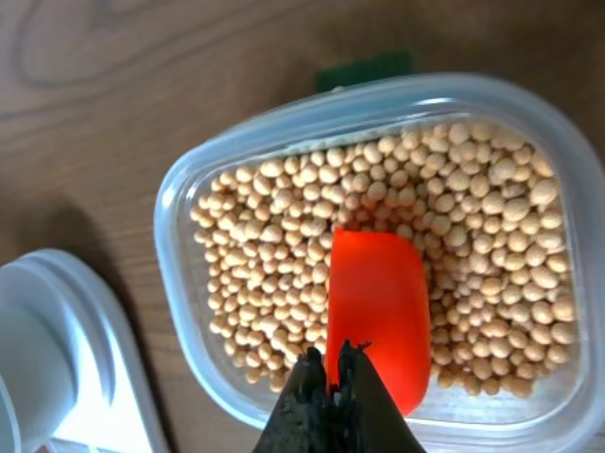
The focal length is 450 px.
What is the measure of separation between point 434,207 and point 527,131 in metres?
0.045

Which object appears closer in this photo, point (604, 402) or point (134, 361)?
point (604, 402)

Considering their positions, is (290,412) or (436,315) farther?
(436,315)

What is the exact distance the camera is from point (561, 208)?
12.5 cm

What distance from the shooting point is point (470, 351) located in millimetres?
153

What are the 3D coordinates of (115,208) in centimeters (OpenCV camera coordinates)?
(-13.0, -1.3, 31.6)

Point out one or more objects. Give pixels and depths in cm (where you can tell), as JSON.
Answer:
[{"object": "clear plastic tub", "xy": [602, 314]}, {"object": "beans", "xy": [270, 274], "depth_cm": 18.5}, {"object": "red scoop", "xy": [378, 314]}]

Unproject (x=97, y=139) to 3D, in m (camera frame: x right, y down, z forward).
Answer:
(-0.139, -0.059, 0.309)

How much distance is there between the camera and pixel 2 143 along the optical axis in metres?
0.376

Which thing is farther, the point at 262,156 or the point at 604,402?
the point at 262,156

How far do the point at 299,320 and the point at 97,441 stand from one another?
0.906 feet

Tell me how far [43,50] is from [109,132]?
0.278 feet

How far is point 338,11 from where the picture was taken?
200 mm

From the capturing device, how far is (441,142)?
14.2cm

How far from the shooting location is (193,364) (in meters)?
0.190

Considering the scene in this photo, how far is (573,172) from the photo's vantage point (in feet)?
0.350

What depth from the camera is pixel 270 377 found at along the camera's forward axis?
0.189m

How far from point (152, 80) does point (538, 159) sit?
0.224 m
